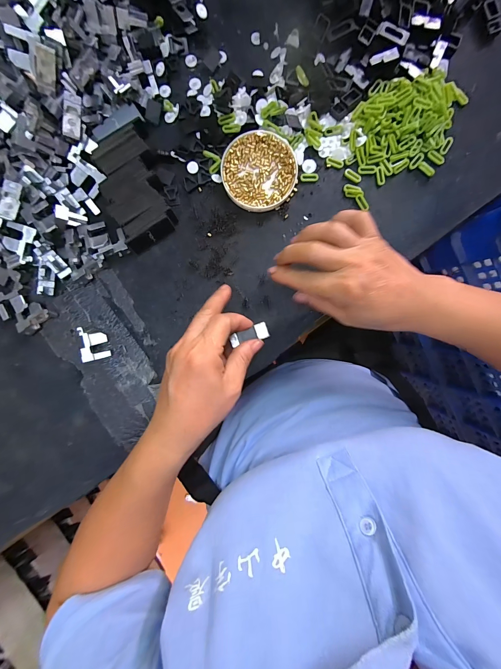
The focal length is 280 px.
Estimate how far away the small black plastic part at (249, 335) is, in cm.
26.2
